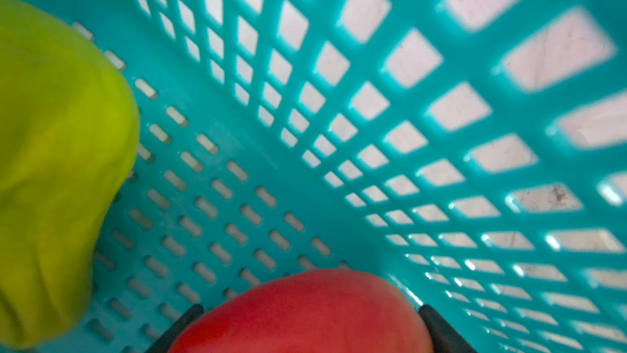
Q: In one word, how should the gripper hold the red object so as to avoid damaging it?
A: Gently
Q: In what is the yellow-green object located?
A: The yellow-green object is in a turquoise basket with many holes.
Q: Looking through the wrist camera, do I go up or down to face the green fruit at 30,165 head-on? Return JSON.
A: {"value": "up"}
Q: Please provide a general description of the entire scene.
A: The view looks into a turquoise plastic basket with rows of holes in its bottom and side. A smooth yellow-green object lies at the left, and a rounded red object is at the bottom between dark gripper fingers. A pale surface is visible through the openings in the side.
